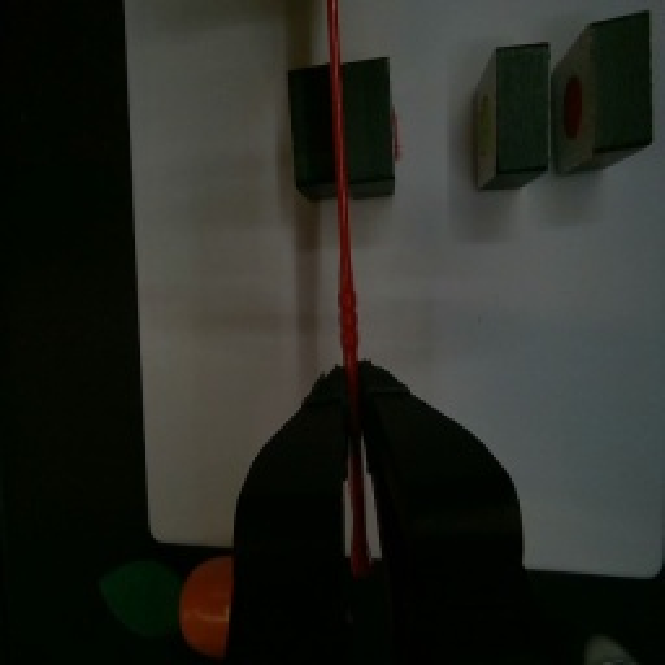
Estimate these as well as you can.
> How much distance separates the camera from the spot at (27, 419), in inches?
~9 in
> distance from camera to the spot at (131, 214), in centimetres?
~22 cm
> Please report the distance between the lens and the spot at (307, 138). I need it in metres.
~0.16 m
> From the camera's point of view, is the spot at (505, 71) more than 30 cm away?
No
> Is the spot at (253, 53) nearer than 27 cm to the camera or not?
Yes
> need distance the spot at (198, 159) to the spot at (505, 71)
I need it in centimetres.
~15 cm
